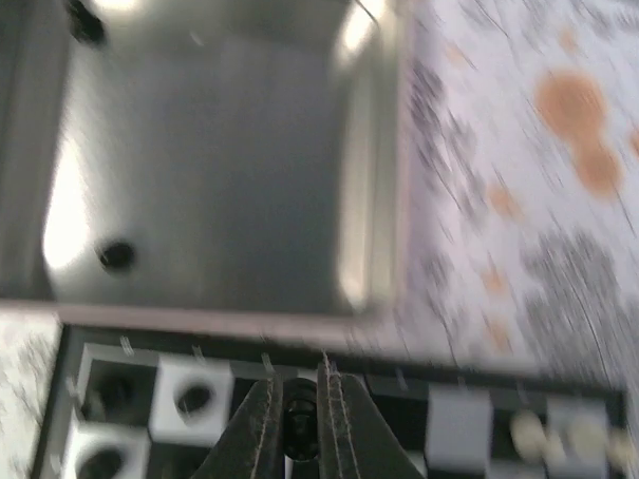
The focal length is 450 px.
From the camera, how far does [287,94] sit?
0.244 m

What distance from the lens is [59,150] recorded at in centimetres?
21.6

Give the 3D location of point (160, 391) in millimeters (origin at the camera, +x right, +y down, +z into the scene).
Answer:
(-71, 68, 197)

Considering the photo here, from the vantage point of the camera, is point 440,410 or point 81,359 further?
point 440,410

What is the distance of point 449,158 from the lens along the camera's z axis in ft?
0.851

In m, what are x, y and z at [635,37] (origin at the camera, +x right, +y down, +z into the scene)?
(0.201, -0.129, 0.297)

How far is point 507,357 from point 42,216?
24.9 cm

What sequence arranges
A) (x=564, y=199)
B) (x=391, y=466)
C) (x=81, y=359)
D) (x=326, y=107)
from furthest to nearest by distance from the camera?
(x=564, y=199)
(x=326, y=107)
(x=81, y=359)
(x=391, y=466)

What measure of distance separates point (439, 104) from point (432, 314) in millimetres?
119

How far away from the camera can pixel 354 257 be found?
236 mm

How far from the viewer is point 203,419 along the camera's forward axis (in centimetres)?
19.9

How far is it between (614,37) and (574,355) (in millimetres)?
201

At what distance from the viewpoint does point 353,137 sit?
0.810 ft

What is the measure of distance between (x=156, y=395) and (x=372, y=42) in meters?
0.214

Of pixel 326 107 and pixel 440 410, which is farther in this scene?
pixel 326 107

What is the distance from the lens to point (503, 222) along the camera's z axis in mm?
260

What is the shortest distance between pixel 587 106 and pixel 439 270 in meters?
0.143

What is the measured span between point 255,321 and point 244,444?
0.489 ft

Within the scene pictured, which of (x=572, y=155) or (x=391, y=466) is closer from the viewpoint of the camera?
(x=391, y=466)

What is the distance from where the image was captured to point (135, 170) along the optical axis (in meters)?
0.222

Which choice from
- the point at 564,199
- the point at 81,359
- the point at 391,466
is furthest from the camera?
the point at 564,199

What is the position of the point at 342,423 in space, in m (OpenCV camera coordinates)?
(0.004, 0.029, 0.072)

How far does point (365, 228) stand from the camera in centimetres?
23.9
